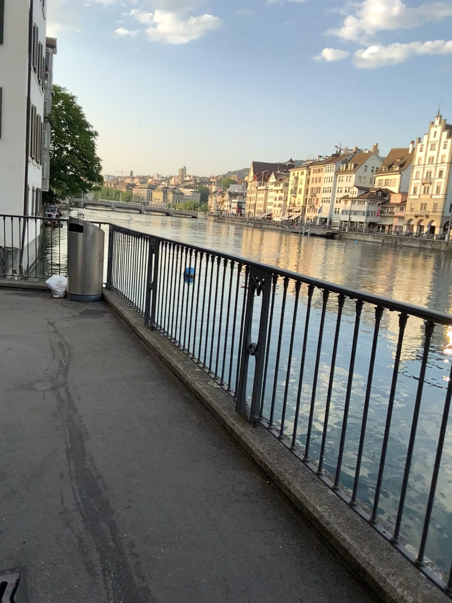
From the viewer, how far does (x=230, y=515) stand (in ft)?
7.86

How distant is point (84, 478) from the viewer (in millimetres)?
2619

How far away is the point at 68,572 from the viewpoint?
1.97 meters

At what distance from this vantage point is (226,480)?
2703 millimetres

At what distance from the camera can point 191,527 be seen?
2287mm

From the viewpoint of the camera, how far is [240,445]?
3029 millimetres

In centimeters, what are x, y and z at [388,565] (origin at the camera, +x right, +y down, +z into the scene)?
(62, 103, 194)

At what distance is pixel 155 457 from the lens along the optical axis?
2898 mm

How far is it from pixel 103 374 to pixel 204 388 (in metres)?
1.02

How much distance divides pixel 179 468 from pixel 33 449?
85 cm

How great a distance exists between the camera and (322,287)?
2.40m

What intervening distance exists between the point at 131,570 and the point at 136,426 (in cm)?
132

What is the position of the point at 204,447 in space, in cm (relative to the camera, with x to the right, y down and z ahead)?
(-14, 90, 306)

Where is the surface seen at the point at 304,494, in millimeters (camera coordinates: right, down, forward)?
(364, 925, 2381)

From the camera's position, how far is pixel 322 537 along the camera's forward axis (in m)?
2.26
